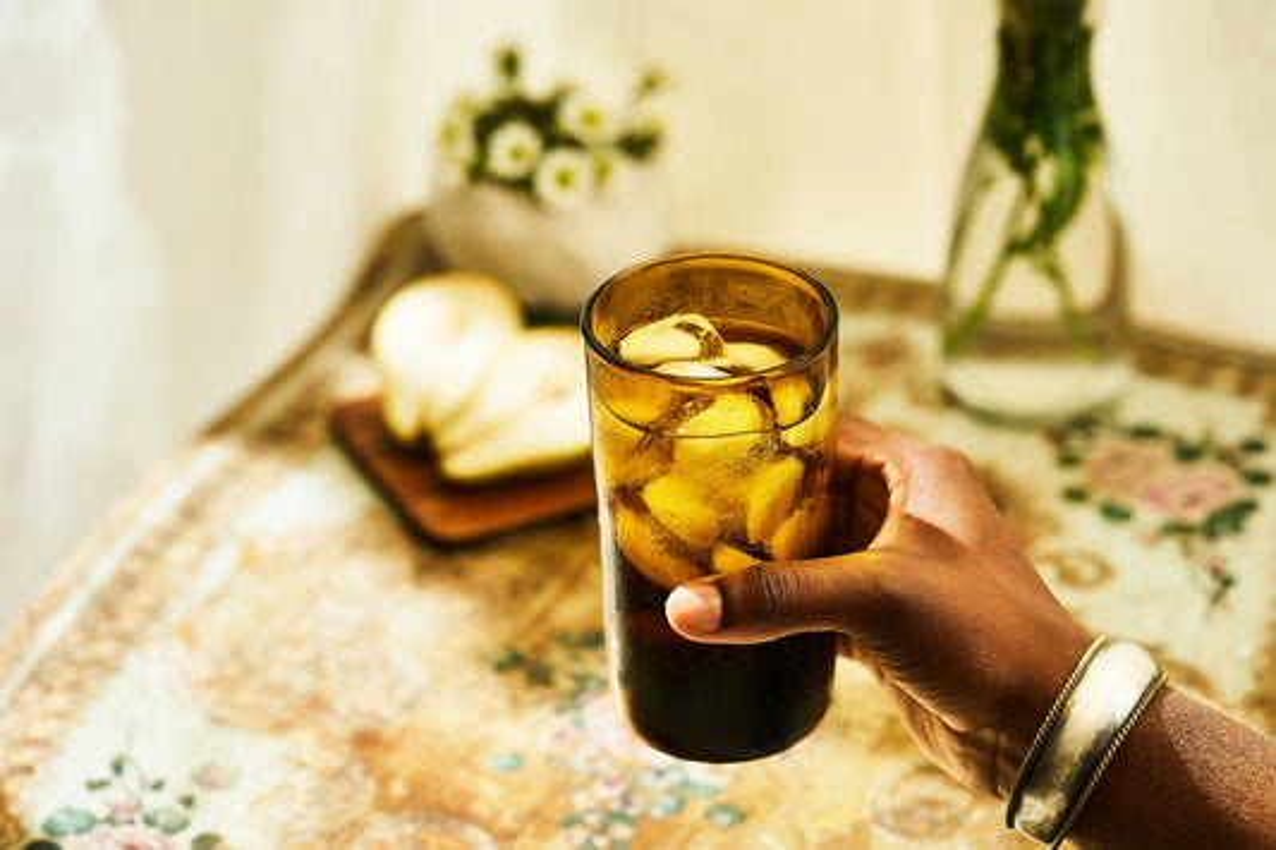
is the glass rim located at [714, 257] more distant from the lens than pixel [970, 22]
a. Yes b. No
b
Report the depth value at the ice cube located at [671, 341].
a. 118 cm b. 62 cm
b
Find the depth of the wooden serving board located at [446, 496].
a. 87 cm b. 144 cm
a
